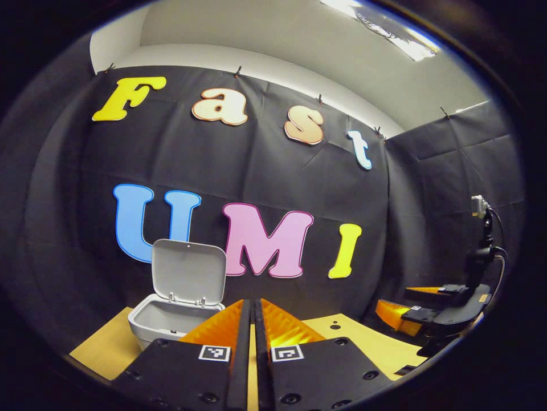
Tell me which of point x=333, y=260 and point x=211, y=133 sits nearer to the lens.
point x=211, y=133
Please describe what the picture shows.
The picture shows a wide-angle view from a gripper facing an open grey container on a yellowish table, with a second gripper device to the right and colourful letters reading "Fast UMI" on a black curtain behind.
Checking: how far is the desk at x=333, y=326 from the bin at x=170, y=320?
roughly 29.9 inches
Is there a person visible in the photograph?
No, there is no person visible in the photograph.
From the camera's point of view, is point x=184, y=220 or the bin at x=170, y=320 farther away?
point x=184, y=220
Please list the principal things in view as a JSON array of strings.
["colourful letters", "black curtain", "grey container with a raised lid", "gripper with orange fingers", "black-and-white square markers", "yellowish table", "second gripper device", "ceiling light"]
